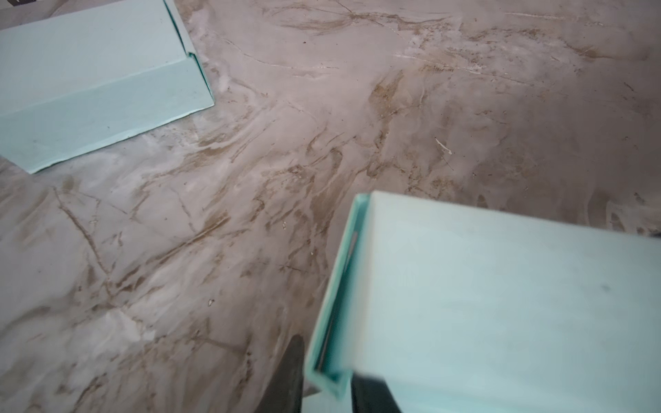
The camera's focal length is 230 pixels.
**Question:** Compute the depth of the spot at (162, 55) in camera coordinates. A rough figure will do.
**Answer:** 179 millimetres

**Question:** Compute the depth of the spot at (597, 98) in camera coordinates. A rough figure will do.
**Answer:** 219 millimetres

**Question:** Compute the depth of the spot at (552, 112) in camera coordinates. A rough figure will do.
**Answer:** 212 millimetres

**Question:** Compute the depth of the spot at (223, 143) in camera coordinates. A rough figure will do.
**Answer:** 196 millimetres

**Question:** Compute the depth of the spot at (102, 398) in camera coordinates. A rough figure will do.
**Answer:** 125 millimetres

